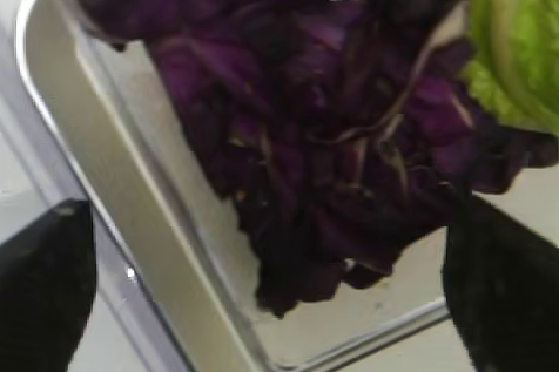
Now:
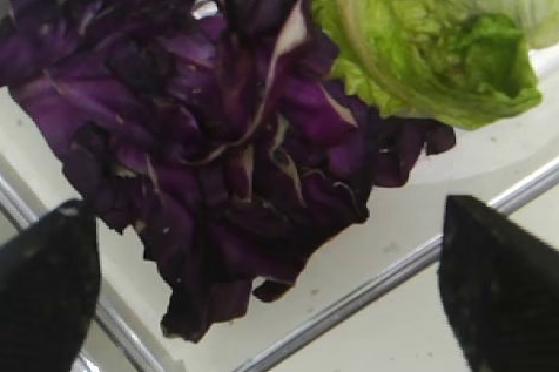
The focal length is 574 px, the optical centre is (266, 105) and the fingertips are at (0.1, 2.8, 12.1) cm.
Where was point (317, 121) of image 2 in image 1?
[434, 118]
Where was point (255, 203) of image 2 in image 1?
[358, 190]
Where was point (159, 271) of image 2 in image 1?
[250, 244]
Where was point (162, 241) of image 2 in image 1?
[259, 214]
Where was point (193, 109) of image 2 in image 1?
[324, 88]
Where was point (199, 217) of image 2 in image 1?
[301, 196]
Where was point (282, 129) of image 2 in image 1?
[395, 121]
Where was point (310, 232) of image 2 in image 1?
[403, 227]
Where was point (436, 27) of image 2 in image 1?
out of view
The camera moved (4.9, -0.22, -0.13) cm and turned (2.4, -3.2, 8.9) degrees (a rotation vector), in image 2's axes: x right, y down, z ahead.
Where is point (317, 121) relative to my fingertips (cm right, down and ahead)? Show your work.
Match in image 1: (434, 118)
Lens distortion: small
With the camera's turn undone = (434, 118) rotated by (-2.4, 3.2, -8.9) degrees = (471, 113)
Shift in x = 471 - 317 = 154 px
Pixels from centre = 471 - 266 = 205 px
Depth = (focal length * move right - pixels from centre * move ahead) / shift = (574 * 4.9 - 205 * (-0.13)) / 154 = (2812.6 - (-26.65)) / 154 = 2839.25 / 154 = 18.4 cm
Right of the camera = (x - centre x) * depth / focal length = (317 - 266) * 18.4 / 574 = 1.6 cm
Down from the camera = (y - centre y) * depth / focal length = (121 - 105) * 18.4 / 574 = 0.5 cm
From the fingertips = (right, down, depth) - fingertips = (1.6, 0.5, 18.4) - (0.1, 2.8, 12.1) = (1.5, -2.3, 6.3) cm
Between the fingers? no
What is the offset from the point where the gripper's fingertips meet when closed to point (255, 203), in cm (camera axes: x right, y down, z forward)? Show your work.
Match in image 1: (358, 190)
Lens distortion: small
With the camera's turn undone = (358, 190) rotated by (-2.4, 3.2, -8.9) degrees = (406, 198)
Shift in x = 406 - 255 = 151 px
Pixels from centre = 406 - 266 = 140 px
Depth = (focal length * move right - pixels from centre * move ahead) / shift = (574 * 4.9 - 140 * (-0.13)) / 151 = (2812.6 - (-18.2)) / 151 = 2830.8 / 151 = 18.7 cm
Right of the camera = (x - centre x) * depth / focal length = (255 - 266) * 18.7 / 574 = -0.4 cm
Down from the camera = (y - centre y) * depth / focal length = (203 - 105) * 18.7 / 574 = 3.2 cm
From the fingertips = (right, down, depth) - fingertips = (-0.4, 3.2, 18.7) - (0.1, 2.8, 12.1) = (-0.5, 0.4, 6.6) cm
Between the fingers? no
